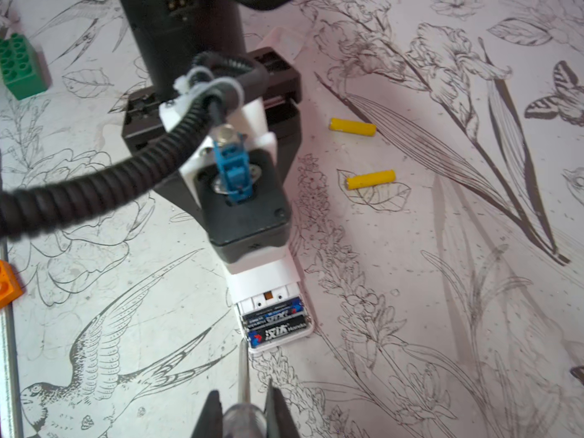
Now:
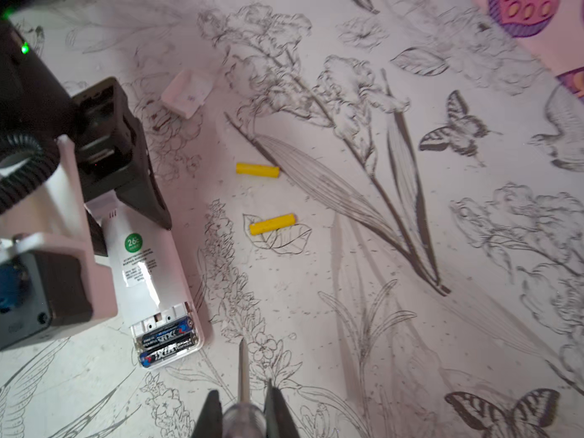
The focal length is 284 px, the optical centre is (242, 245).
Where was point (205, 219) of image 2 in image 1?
[298, 171]
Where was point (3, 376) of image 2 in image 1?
[98, 306]
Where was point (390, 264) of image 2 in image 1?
[499, 229]
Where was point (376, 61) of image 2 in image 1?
[473, 30]
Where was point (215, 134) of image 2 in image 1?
[305, 91]
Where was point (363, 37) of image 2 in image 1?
[456, 6]
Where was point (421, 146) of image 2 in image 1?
[526, 114]
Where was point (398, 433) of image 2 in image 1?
[519, 403]
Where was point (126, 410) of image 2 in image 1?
[221, 349]
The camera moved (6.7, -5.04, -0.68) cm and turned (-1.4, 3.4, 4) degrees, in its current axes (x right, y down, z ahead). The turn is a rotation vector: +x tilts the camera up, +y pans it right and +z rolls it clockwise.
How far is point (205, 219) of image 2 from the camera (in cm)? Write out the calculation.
Same point in image 1: (298, 171)
Lens distortion: small
Corrected for the turn = (298, 171) rotated by (1.4, -3.4, -4) degrees = (276, 161)
Disparity in x = 276 − 205 = 71 px
Pixels from centre = 276 − 242 = 34 px
Depth = (focal length × move right − pixels from centre × move ahead) ÷ disparity = (284 × 6.7 − 34 × (-0.68)) ÷ 71 = (1902.8 − (-23.12)) ÷ 71 = 1925.92 ÷ 71 = 27.1 cm
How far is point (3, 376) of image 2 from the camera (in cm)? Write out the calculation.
Same point in image 1: (98, 306)
Lens distortion: small, but non-square pixels can throw off triangulation
Depth ≈ 22.6 cm
